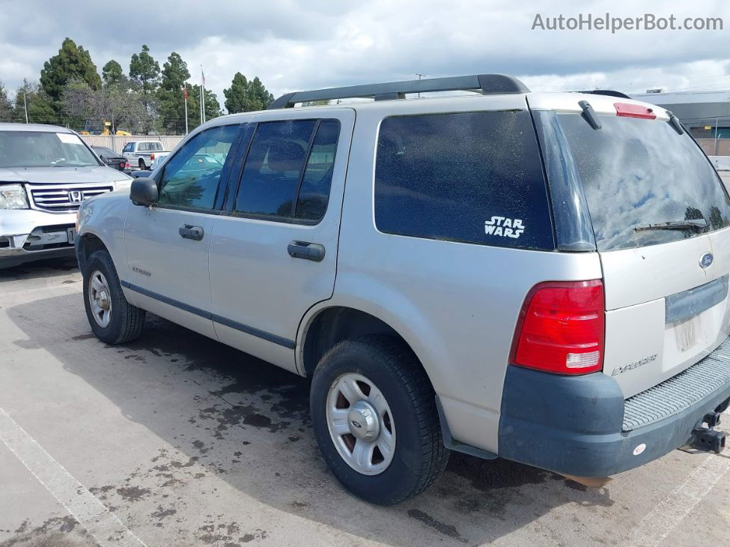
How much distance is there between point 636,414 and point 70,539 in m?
2.55

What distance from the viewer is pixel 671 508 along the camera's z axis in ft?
10.3

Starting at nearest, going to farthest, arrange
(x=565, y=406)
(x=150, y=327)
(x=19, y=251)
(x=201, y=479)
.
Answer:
1. (x=565, y=406)
2. (x=201, y=479)
3. (x=150, y=327)
4. (x=19, y=251)

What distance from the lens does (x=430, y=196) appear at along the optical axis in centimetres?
283

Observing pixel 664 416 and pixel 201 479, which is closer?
pixel 664 416

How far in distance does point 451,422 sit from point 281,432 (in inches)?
60.4

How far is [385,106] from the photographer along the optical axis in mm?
3169

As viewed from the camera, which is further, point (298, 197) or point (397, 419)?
point (298, 197)

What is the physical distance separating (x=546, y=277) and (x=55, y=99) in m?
65.7

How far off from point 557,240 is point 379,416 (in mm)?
1220

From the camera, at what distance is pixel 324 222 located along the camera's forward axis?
3280mm

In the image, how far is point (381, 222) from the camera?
3.00 meters

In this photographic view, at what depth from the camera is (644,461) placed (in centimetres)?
258

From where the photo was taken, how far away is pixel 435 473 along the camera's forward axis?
293cm

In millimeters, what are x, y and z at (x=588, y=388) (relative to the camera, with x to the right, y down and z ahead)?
(846, 434, 2369)

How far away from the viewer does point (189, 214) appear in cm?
425

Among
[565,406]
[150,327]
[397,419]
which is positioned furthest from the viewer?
[150,327]

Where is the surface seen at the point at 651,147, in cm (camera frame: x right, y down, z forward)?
(134, -59, 292)

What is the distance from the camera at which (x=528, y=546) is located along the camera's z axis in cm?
285

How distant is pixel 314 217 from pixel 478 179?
41.1 inches

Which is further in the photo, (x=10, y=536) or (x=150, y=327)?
(x=150, y=327)

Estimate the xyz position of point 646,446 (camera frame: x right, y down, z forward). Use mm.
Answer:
(1131, 693, 2518)

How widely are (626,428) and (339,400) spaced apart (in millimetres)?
1404
